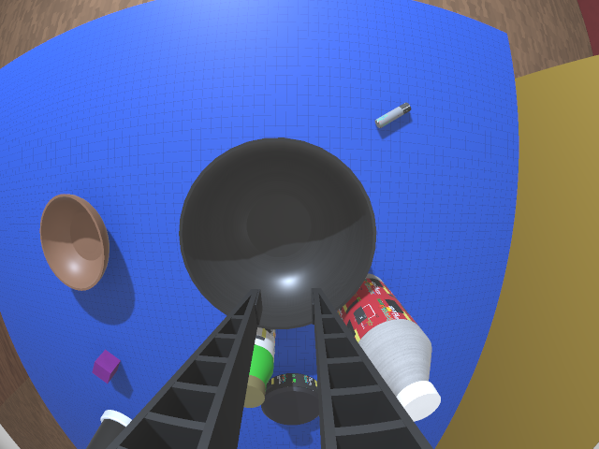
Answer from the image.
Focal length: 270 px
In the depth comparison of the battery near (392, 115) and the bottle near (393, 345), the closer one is the bottle.
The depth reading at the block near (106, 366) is 29.1 cm.
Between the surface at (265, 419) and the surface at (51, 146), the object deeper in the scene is the surface at (265, 419).
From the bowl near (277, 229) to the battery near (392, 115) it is 17.3 cm.
